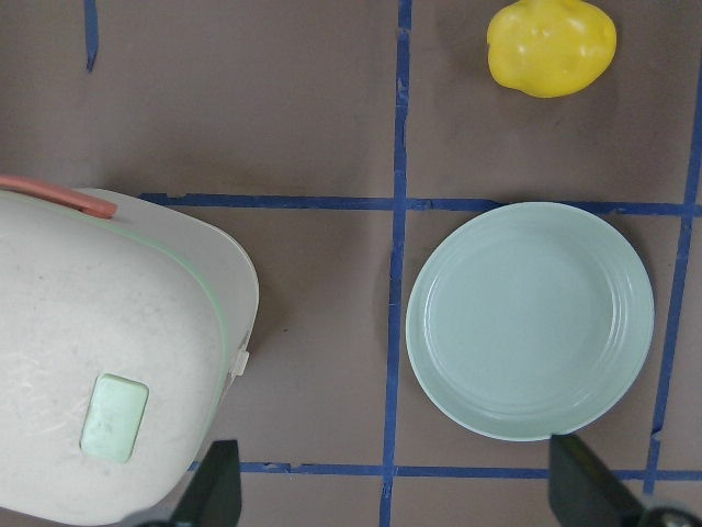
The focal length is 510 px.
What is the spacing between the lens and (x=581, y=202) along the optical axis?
42.0 centimetres

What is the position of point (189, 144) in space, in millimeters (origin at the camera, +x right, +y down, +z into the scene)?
(-137, -94, 413)

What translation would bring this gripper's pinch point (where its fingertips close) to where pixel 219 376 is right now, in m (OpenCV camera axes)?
(-0.087, 0.004, 0.121)

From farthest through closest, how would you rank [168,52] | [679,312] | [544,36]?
[679,312], [168,52], [544,36]

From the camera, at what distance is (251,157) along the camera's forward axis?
1.361ft

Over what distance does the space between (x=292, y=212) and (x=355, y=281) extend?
0.260 ft

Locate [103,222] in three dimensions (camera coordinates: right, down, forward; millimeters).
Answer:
(-136, -20, 271)

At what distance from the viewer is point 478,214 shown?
0.422 metres

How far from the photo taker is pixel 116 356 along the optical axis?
0.817 ft

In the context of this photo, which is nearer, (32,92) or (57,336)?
(57,336)

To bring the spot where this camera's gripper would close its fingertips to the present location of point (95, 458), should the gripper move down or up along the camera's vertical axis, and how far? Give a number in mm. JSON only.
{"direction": "down", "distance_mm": 41}

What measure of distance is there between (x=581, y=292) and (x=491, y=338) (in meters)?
0.084

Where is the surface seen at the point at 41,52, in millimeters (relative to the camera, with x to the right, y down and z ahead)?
(-253, -166, 402)

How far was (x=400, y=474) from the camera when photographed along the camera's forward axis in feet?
1.518

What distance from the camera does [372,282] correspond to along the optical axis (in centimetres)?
43.2

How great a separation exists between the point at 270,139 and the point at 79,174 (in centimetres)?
16.1

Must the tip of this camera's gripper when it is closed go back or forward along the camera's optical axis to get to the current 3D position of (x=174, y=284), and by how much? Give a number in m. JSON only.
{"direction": "forward", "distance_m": 0.097}

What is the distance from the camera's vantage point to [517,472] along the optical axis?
1.516 feet

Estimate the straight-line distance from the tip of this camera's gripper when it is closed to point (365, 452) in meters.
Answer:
0.321

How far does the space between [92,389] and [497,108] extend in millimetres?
344

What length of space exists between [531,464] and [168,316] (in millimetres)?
364

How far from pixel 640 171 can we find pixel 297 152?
0.281 meters

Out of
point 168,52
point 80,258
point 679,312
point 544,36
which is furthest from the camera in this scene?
point 679,312

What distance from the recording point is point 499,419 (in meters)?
0.437

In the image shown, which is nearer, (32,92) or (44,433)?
(44,433)

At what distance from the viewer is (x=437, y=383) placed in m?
0.430

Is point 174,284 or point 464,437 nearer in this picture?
point 174,284
